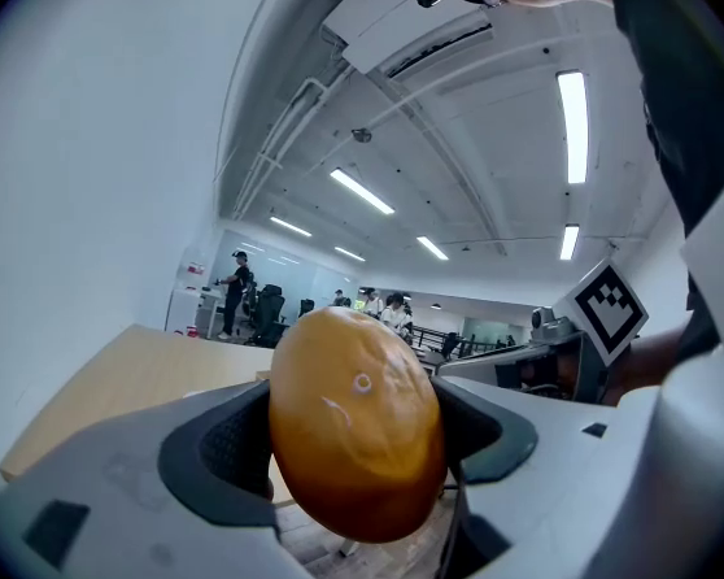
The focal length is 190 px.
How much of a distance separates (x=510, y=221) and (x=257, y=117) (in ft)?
14.644

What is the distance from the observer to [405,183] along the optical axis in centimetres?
316.0

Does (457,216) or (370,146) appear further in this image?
(457,216)

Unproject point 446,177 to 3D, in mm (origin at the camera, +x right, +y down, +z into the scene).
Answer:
(1350, -1757, 2707)

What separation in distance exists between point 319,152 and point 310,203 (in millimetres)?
1979

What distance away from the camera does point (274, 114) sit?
6.398ft

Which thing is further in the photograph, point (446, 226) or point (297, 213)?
point (297, 213)

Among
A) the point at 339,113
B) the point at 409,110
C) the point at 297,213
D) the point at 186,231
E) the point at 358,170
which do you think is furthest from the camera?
the point at 297,213

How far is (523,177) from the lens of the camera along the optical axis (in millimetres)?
2050

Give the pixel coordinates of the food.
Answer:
[357,419]

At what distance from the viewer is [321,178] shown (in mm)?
3572

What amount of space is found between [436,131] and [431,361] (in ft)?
8.516

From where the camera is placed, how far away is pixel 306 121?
4.676 ft

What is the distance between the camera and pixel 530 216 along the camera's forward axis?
107.09 inches

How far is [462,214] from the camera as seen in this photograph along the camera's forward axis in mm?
3543

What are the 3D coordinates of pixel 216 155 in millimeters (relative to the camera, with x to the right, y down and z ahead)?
(-1231, -1147, 1216)

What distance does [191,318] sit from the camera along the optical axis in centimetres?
160.0

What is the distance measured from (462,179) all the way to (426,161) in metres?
0.596
